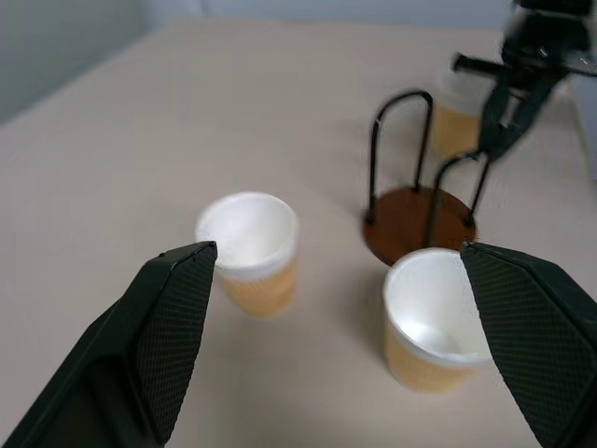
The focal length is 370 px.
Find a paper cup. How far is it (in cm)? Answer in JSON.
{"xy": [436, 343], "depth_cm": 26.8}
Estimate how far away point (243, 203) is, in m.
0.285
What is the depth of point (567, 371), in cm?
6.3
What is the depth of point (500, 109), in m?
0.254
